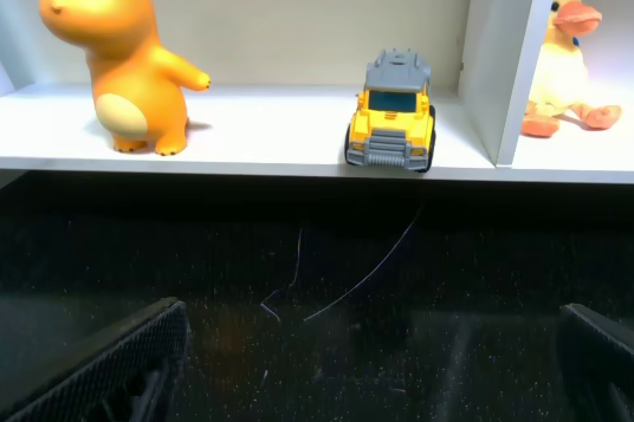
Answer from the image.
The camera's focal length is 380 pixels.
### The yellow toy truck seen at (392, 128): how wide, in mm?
I'd estimate 54 millimeters.

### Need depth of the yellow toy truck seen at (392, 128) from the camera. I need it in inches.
About 9.9 inches from the camera.

